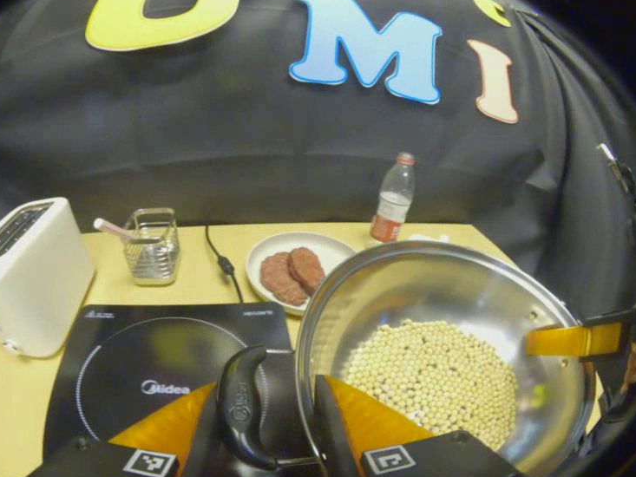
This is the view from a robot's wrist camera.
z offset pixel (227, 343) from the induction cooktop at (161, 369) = 54 millimetres
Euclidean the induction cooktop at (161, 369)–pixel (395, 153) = 654 millimetres
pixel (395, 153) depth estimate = 621 millimetres
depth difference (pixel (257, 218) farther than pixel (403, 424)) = 550 millimetres
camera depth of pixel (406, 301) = 257 millimetres
